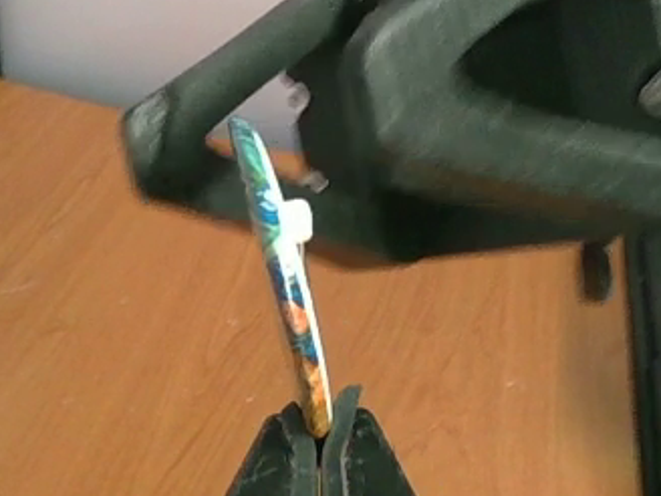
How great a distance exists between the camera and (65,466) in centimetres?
52.1

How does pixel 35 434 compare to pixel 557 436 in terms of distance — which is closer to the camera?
pixel 35 434

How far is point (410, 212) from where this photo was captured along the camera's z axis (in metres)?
0.180

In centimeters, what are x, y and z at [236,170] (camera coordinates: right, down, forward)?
(-1.7, -1.4, 14.1)

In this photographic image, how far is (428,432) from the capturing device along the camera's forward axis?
1.914ft

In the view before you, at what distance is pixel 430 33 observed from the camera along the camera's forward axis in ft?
0.320

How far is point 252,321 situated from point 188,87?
51.6 centimetres

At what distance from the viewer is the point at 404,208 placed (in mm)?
179

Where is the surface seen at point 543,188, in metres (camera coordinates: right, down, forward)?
(0.030, -0.008, 0.111)

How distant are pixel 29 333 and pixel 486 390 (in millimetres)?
351

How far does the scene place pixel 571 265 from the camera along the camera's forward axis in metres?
0.746

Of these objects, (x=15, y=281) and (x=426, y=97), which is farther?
(x=15, y=281)

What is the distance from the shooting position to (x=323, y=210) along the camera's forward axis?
159 mm

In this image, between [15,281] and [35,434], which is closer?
[35,434]

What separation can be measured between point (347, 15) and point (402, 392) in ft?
1.535

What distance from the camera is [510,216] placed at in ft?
0.549

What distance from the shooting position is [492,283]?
0.713 m

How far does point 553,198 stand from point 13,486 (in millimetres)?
482

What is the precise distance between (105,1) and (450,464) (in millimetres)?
581

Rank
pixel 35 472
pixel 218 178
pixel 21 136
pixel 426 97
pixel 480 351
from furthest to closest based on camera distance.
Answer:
pixel 21 136
pixel 480 351
pixel 35 472
pixel 218 178
pixel 426 97

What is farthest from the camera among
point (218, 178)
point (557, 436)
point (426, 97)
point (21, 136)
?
point (21, 136)

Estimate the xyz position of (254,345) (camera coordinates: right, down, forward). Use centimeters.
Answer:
(-5.9, 7.5, 62.0)

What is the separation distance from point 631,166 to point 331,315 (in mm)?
542
